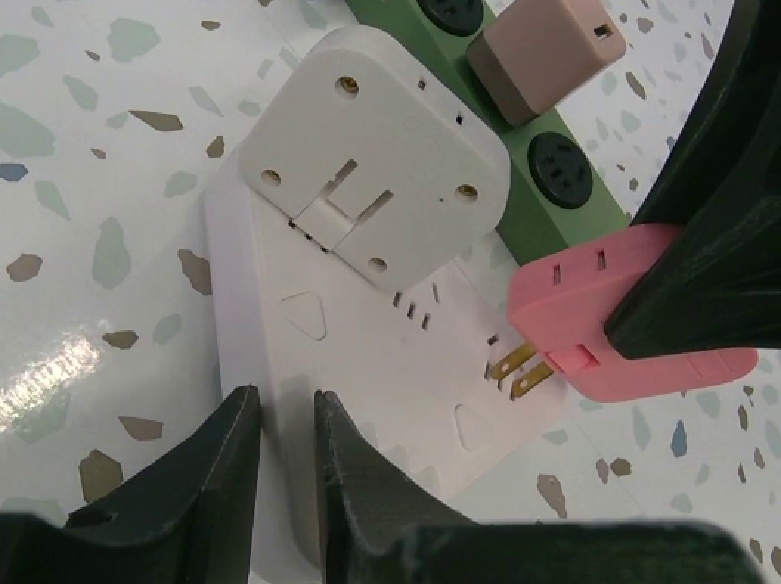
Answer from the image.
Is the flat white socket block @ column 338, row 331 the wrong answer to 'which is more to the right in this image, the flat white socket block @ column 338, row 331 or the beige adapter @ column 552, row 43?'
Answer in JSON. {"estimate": "yes"}
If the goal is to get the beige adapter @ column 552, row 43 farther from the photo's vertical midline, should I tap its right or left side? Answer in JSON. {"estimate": "left"}
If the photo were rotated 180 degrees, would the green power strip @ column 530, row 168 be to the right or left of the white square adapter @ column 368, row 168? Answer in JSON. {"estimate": "left"}
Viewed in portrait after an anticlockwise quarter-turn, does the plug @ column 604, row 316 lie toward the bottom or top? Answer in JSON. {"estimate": "top"}
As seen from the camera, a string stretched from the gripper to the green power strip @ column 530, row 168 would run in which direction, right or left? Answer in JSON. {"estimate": "right"}
